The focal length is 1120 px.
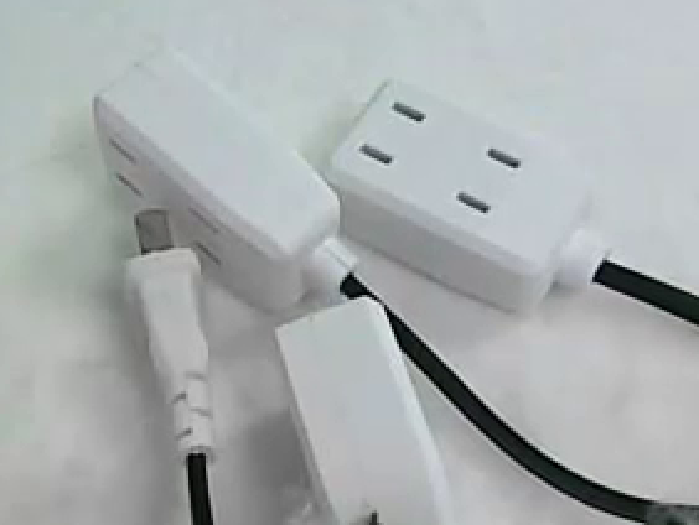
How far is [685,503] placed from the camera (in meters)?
0.179

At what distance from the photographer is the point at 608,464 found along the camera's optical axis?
18.3 centimetres

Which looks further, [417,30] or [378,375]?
[417,30]

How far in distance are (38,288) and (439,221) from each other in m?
0.075

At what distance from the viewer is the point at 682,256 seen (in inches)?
7.90

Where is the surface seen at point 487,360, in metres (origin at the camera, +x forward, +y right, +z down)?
(0.193, 0.024, 0.017)

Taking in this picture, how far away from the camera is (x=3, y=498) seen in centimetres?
19.1

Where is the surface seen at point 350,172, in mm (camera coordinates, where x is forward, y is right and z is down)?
(196, 0, -16)

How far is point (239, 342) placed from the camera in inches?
7.84

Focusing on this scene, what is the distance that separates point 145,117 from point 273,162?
0.025m

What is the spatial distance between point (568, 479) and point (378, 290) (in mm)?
48

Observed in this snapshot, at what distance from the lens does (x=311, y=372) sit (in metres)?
0.167

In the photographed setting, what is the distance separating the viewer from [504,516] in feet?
0.590

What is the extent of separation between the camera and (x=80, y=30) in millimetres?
237

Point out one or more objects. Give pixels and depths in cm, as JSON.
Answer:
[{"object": "tilted outlet block", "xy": [211, 172], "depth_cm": 19.2}, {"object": "flat outlet block", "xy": [459, 196], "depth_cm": 19.2}, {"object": "slim white plug", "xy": [169, 340], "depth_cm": 18.5}]
